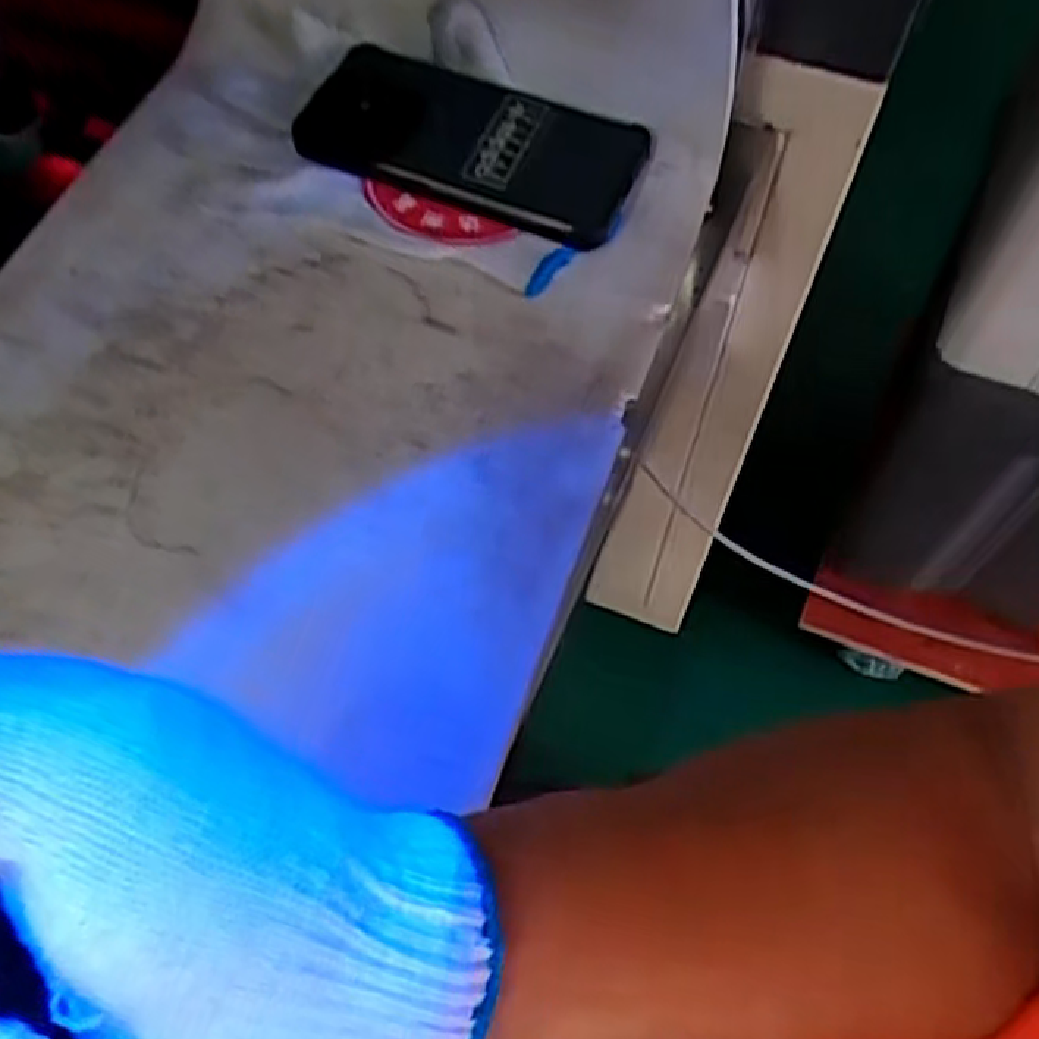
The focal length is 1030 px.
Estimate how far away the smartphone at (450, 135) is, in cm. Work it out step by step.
Edges: (315, 92), (630, 194)
True span parallel to the image plane ≈ 16.0 cm
Apparent span = √((630 − 315)² + (194 − 92)²) = 331 px
Distance = focal length × true span ÷ apparent span = 1030 × 16.0 ÷ 331 = 49.8 cm
